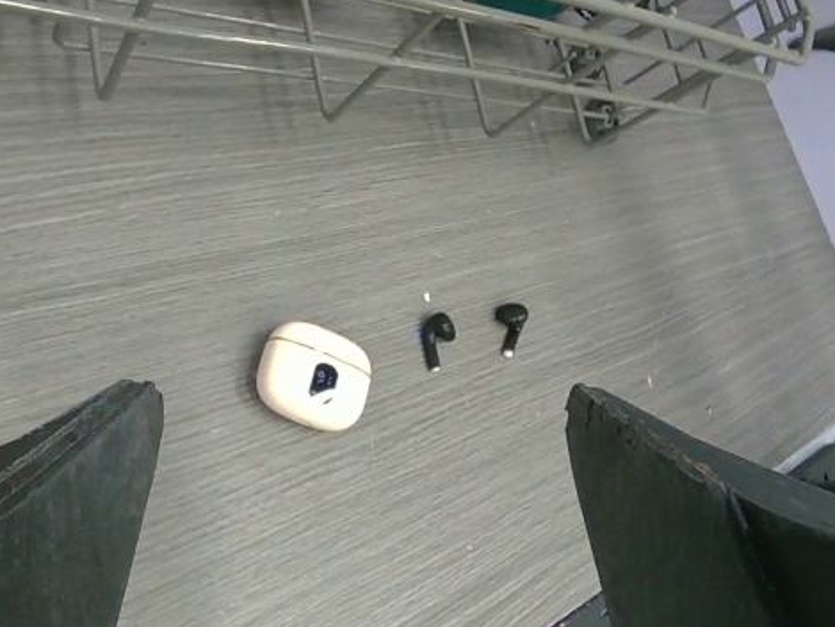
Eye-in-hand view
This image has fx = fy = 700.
(1) How far is the black earbud at <438, 326> from my fingertips (centimeters)?
Solution: roughly 22.7 cm
(2) State the distance between the gripper fingertips and the rack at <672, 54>. Use centimeters.
Solution: roughly 28.7 cm
(3) In this picture, the charging case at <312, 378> is left of the gripper or right?
Solution: Hmm, left.
(4) The charging case: how far in front of the fingers, along the direction the hand points (centimeters)?
Solution: 9.4 cm along the approach axis.
